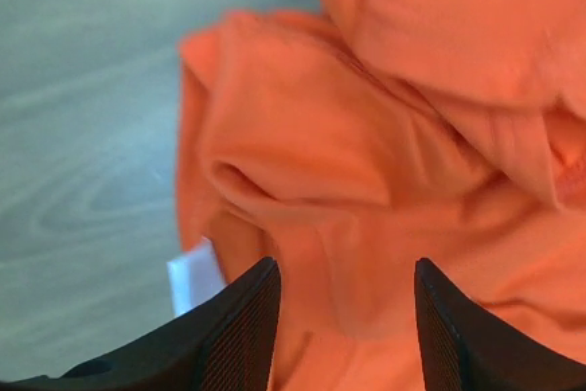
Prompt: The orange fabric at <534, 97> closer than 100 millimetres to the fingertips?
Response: yes

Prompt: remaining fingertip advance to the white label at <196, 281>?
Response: 18 millimetres or so.

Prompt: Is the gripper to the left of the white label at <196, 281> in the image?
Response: no

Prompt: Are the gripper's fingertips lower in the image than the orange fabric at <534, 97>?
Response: Yes.

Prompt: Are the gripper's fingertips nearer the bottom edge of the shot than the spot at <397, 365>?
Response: No.

